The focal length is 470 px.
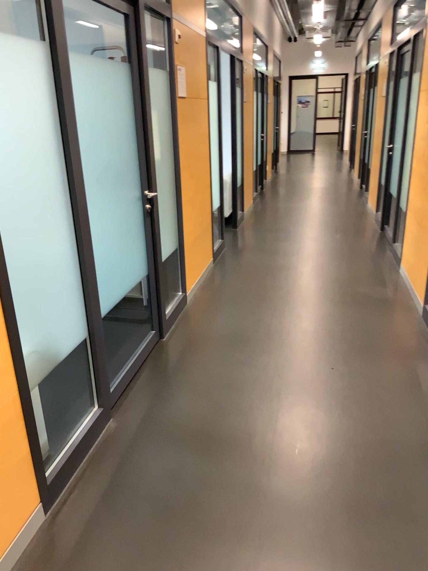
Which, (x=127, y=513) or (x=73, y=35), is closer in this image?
(x=127, y=513)

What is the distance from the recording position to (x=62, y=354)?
2.02m

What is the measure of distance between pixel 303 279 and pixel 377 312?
88cm

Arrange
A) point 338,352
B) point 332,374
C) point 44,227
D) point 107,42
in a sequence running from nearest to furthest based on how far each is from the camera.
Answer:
point 44,227, point 332,374, point 338,352, point 107,42

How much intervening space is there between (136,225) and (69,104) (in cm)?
97

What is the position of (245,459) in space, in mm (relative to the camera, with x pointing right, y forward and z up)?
(144, 2123, -808)

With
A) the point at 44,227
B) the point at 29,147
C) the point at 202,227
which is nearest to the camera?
the point at 29,147

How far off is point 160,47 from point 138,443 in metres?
2.56

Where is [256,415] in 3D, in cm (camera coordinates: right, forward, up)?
(22, 243, -70)

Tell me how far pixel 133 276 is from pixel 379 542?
5.97 feet

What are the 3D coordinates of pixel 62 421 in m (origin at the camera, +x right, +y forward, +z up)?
(-0.72, 2.26, -0.68)

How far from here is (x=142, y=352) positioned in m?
3.04

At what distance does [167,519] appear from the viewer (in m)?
1.81

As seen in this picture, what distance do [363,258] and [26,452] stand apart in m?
3.87

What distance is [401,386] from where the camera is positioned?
263 centimetres

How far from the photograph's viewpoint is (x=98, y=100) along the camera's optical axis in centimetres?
231

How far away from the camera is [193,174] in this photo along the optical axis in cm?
394

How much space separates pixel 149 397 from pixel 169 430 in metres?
0.33

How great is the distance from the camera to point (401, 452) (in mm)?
2139

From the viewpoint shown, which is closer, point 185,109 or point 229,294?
point 185,109

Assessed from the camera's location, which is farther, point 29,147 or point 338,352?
point 338,352

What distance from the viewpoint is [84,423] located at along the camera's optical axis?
224 centimetres

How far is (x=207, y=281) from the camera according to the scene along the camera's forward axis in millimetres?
4332
